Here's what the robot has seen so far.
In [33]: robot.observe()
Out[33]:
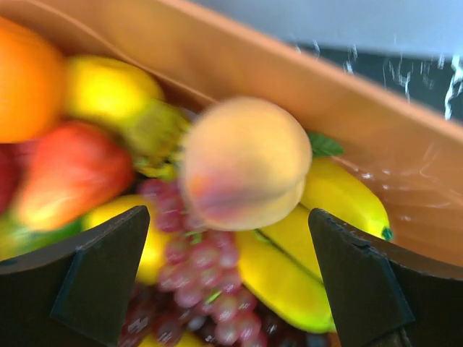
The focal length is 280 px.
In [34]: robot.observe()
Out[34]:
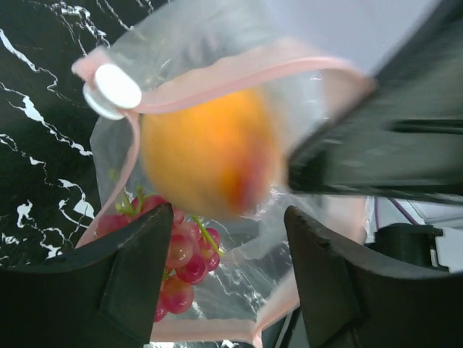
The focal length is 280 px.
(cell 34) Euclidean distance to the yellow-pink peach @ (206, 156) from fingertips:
36 mm
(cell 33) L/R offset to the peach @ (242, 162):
Right: 7 mm
